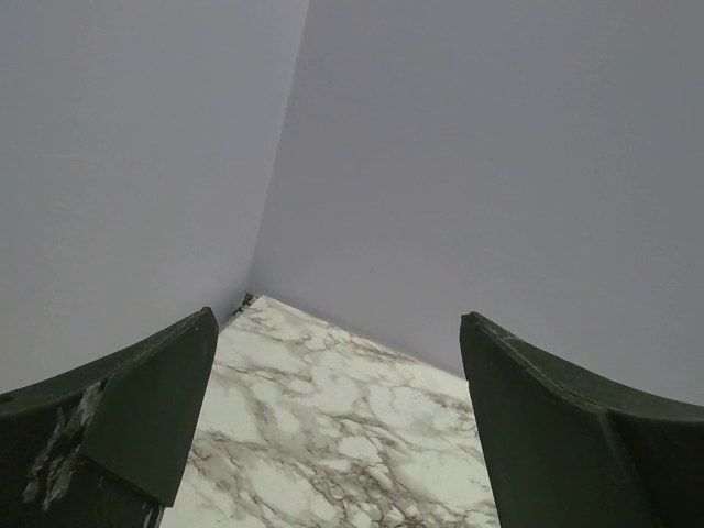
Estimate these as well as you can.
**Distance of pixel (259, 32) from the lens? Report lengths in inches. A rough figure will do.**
Pixel (259, 32) has a depth from the camera of 21 inches.

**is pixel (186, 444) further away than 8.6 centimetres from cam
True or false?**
True.

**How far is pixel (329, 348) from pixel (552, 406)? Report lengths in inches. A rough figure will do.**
The distance from pixel (329, 348) to pixel (552, 406) is 26 inches.

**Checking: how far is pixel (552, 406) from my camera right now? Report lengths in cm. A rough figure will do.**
Pixel (552, 406) sits 8 centimetres from the camera.

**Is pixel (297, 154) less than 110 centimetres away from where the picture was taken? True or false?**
True.

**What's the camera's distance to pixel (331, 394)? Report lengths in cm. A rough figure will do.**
In this image, the depth of pixel (331, 394) is roughly 64 centimetres.

